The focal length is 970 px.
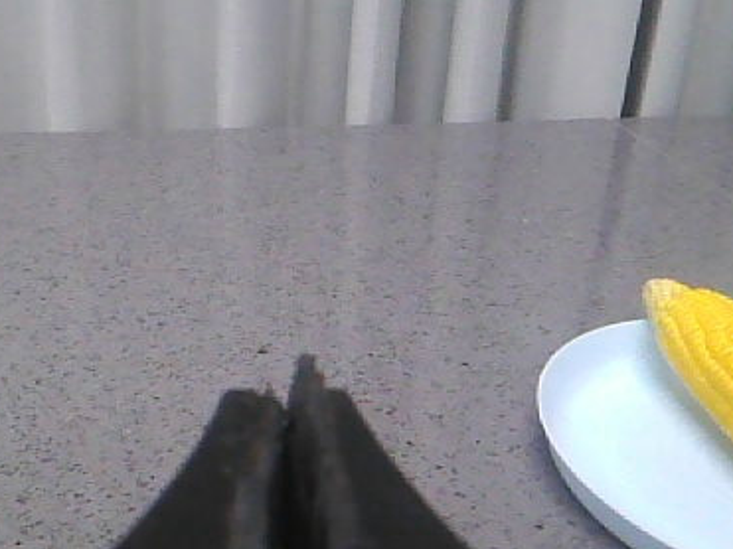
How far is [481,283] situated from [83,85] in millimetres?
362

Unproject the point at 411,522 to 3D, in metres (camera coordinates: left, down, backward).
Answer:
(-0.004, 0.022, -0.088)

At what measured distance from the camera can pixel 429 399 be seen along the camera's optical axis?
1.446 ft

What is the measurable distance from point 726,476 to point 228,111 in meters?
0.49

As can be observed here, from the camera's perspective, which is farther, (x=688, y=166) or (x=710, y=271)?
(x=688, y=166)

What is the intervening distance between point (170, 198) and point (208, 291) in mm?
131

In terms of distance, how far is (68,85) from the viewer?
716 mm

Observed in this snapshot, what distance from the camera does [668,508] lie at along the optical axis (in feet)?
1.25

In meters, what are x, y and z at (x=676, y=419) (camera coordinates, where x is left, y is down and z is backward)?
(-0.132, 0.062, -0.433)

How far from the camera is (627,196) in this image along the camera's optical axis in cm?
68.0

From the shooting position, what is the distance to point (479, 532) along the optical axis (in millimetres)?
367

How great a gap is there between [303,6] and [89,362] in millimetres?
411

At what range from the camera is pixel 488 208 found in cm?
64.7

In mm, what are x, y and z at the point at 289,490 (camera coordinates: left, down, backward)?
(9, 25, -112)

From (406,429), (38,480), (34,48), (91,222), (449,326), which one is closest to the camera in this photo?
(38,480)

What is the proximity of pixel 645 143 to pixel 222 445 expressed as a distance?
735mm

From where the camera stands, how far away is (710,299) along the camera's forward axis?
0.45 meters

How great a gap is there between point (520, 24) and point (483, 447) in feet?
1.64

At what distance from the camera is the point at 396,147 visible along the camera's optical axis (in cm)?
74.3

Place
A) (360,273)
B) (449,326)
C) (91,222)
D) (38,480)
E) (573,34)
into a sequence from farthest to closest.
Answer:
(573,34) → (91,222) → (360,273) → (449,326) → (38,480)

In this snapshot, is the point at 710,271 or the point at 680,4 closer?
the point at 710,271

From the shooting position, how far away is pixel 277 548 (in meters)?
0.10

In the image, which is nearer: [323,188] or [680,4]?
[323,188]
